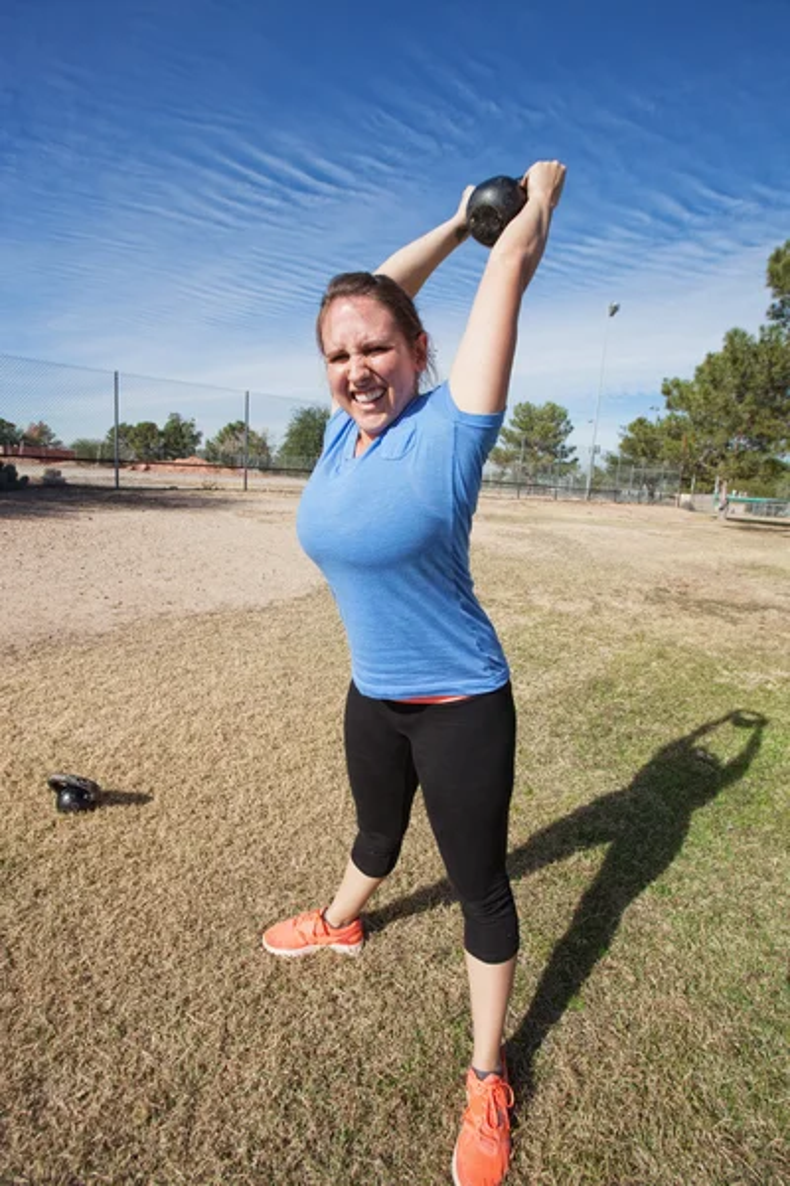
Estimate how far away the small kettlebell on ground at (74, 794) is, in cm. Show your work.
Edges: (49, 789), (101, 789)
Real span ≈ 23.2 cm
Span in the image = 101 − 49 = 52 px
Focal length ≈ 660 px
Distance = focal length × real span / span in the image = 660 × 23.2 / 52 = 294.5 cm
